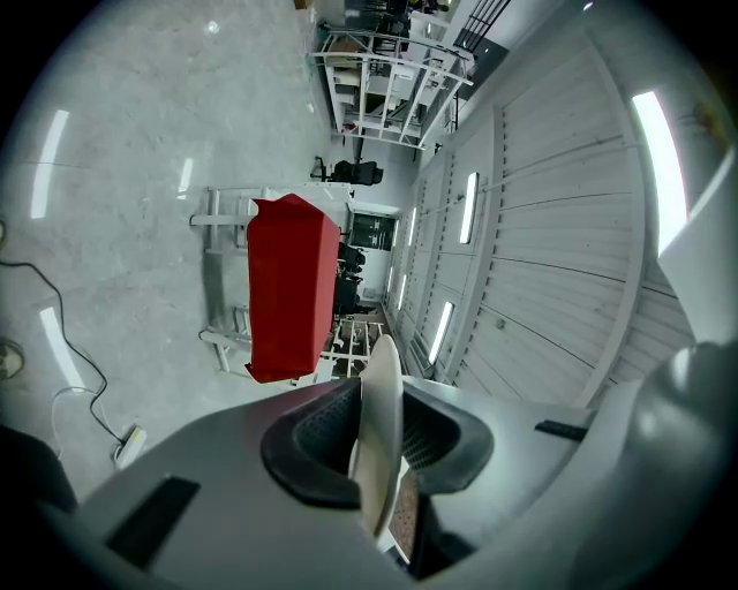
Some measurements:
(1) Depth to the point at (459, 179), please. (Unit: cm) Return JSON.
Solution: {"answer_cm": 308.5}
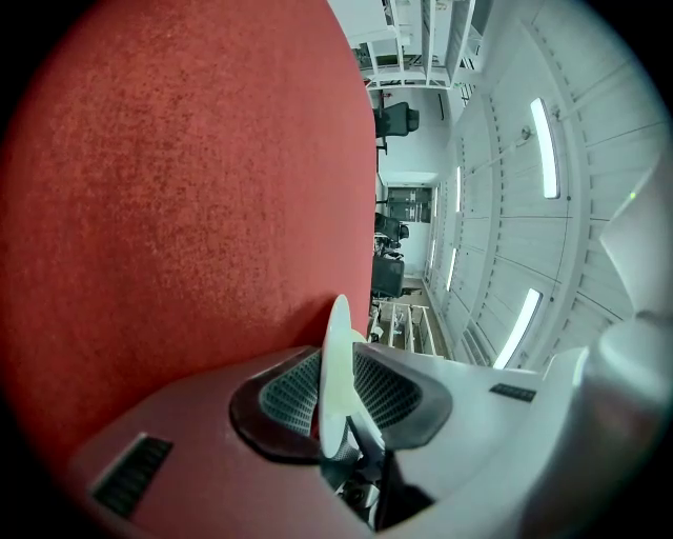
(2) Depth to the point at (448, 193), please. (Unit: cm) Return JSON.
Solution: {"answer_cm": 421.1}
